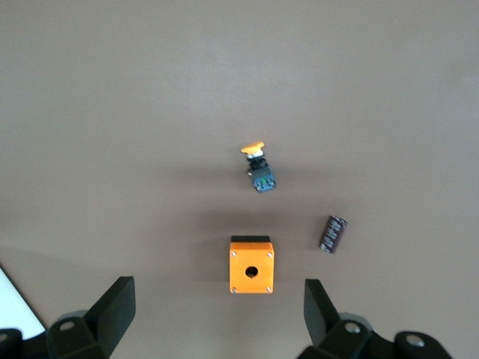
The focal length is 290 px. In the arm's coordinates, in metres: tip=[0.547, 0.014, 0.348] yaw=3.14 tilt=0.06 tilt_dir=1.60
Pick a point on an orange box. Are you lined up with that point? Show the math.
Orange box: pixel (251, 252)
Where the gripper would land: (232, 179)
Offset right in the image ≈ 0.030 m
Offset up in the image ≈ -0.111 m
Image right, in the arm's axes = (cos(yaw), sin(yaw)) = (cos(3.14), sin(3.14)) = (-1.000, 0.002)
Image up, in the arm's axes = (-sin(yaw), cos(yaw)) = (-0.002, -1.000)
Move = offset right * image right + offset up * image up = 0.030 * (-1.000, 0.002) + (-0.111) * (-0.002, -1.000) = (-0.030, 0.111) m
New position = tip + move = (0.547, 0.014) + (-0.030, 0.111) = (0.517, 0.125) m
Length of the move = sqrt((-0.030)^2 + 0.111^2) = 0.115 m
Lined up (within 0.02 m)? 0.115 >= 0.02, so no
